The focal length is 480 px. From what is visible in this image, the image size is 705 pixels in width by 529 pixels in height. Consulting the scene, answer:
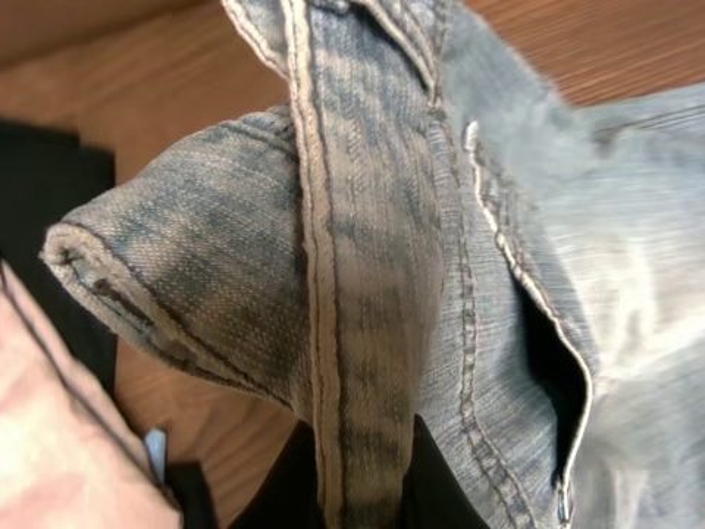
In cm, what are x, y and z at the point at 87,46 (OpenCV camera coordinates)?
(-17.8, -14.6, 32.1)

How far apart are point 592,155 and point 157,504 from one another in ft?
1.048

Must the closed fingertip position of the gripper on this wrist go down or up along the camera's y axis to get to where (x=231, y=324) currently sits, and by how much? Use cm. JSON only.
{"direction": "up", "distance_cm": 2.2}

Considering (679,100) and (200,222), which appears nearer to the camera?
(200,222)

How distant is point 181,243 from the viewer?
0.095 metres

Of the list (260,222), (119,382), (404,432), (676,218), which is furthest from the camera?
(119,382)

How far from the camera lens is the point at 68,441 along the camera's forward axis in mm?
261

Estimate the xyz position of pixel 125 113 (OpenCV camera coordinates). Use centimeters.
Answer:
(-14.9, -9.9, 31.5)

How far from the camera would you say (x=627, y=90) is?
0.980 feet

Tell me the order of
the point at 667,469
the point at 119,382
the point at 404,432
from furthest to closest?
the point at 119,382, the point at 667,469, the point at 404,432

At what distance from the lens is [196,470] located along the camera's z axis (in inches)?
11.49

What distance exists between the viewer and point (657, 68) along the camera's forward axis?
0.980 feet

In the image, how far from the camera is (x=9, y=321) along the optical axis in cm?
28.2

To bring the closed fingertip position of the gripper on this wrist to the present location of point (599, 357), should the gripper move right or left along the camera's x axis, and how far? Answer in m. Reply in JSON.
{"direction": "right", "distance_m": 0.138}

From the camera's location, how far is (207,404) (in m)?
0.296

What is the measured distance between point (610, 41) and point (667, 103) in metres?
0.054

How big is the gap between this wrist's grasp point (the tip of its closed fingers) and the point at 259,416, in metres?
0.215

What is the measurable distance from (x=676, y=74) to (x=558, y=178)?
0.359 feet

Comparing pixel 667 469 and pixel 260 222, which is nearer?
pixel 260 222

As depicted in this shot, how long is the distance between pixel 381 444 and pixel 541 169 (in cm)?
24.9

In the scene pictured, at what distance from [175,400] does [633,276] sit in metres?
0.284

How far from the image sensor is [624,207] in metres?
0.278

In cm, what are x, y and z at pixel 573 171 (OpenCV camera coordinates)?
(13.3, -5.6, 28.4)

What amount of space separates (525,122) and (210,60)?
206 millimetres

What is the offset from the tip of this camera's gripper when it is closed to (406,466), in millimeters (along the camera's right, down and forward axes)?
(7, -4, -25)

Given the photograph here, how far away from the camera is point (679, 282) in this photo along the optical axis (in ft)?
0.880

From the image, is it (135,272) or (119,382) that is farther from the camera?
(119,382)
